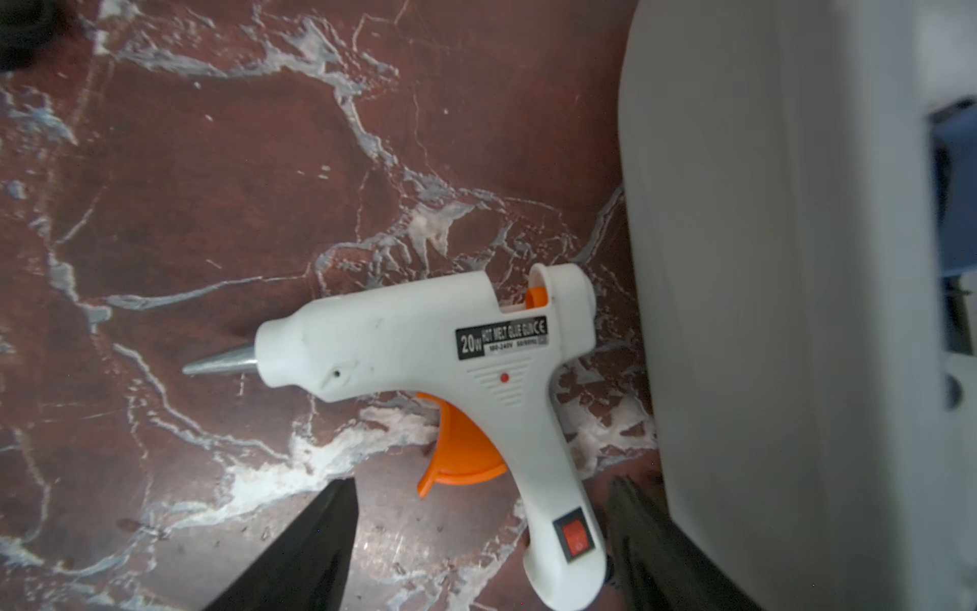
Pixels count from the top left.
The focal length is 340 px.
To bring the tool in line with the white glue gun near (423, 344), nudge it left.
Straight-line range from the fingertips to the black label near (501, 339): forty-two millimetres.
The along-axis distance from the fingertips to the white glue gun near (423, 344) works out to twenty-five millimetres.
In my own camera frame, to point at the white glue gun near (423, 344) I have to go up.
